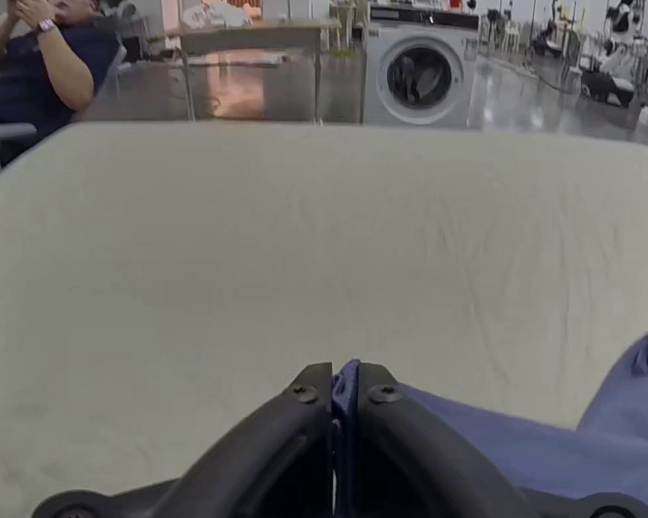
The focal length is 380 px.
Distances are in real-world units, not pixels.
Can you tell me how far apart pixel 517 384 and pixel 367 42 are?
5.946 ft

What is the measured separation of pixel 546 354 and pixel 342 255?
0.911 ft

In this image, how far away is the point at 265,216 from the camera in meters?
0.563

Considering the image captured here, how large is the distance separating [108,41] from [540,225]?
1295 millimetres

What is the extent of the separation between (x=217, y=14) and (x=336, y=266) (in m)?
1.942

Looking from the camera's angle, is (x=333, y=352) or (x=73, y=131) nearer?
(x=333, y=352)

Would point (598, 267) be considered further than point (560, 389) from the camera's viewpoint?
Yes

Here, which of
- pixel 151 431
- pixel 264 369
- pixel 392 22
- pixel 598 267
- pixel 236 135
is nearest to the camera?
pixel 151 431

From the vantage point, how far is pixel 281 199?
1.964ft

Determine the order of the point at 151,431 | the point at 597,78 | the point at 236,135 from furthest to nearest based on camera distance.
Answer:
the point at 597,78
the point at 236,135
the point at 151,431

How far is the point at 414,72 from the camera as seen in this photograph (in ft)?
6.116

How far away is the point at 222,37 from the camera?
64.71 inches

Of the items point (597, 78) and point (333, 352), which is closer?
point (333, 352)

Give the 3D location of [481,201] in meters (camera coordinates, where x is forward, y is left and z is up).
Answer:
(0.594, -0.265, 0.093)

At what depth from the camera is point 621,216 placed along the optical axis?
21.68 inches

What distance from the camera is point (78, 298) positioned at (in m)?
0.412

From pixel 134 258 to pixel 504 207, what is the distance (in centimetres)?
57.8

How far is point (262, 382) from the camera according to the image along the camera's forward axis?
0.346m

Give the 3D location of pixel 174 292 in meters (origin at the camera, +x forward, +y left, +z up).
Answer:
(0.433, 0.179, -0.044)

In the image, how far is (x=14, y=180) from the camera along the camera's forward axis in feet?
2.125

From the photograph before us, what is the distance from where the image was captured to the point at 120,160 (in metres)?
0.719

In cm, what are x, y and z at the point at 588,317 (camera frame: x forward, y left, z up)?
(38.5, -31.9, -8.3)

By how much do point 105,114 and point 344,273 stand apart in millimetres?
3439
